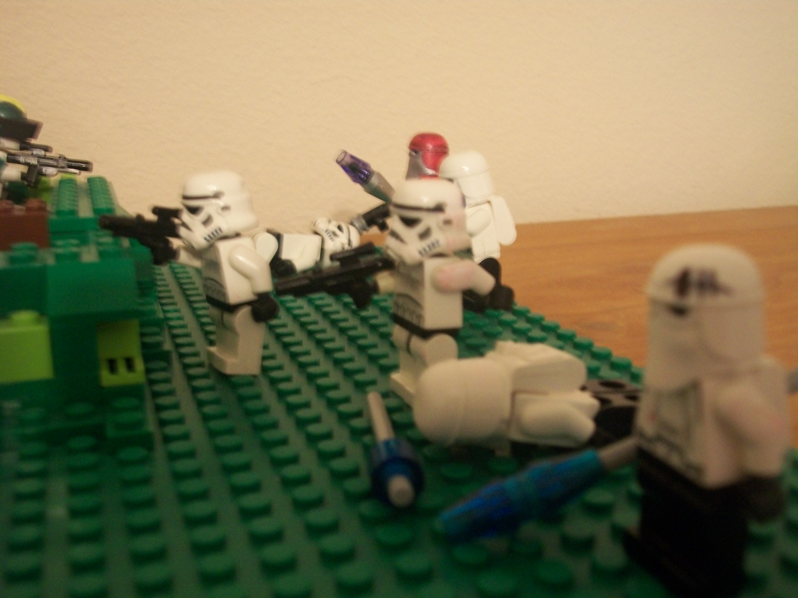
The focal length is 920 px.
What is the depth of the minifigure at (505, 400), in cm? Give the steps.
Endpoints: (413, 401), (599, 405)
Actual size ≈ 3.0 cm
Apparent size = √((599 - 413)² + (405 - 401)²) = 186 px
Depth = focal length × actual size / apparent size = 920 × 3.0 / 186 = 14.8 cm
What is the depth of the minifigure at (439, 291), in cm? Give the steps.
Endpoints: (403, 182), (411, 403)
Actual size ≈ 4.3 cm
Apparent size = √((411 - 403)² + (403 - 182)²) = 221 px
Depth = focal length × actual size / apparent size = 920 × 4.3 / 221 = 17.9 cm
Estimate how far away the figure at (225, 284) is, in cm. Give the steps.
Endpoints: (200, 173), (252, 374)
Actual size ≈ 4.4 cm
Apparent size = √((252 - 200)² + (374 - 173)²) = 208 px
Depth = focal length × actual size / apparent size = 920 × 4.4 / 208 = 19.5 cm
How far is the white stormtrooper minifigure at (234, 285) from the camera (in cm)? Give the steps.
Endpoints: (200, 173), (252, 375)
Actual size ≈ 4.4 cm
Apparent size = √((252 - 200)² + (375 - 173)²) = 209 px
Depth = focal length × actual size / apparent size = 920 × 4.4 / 209 = 19.4 cm
